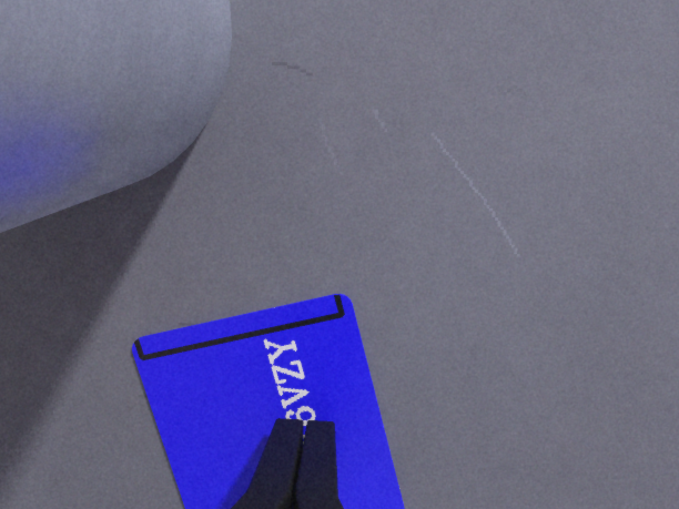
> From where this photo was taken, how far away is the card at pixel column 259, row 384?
16.1 centimeters
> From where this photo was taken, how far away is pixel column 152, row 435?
16.7 centimeters
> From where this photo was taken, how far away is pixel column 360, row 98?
14.4 centimeters
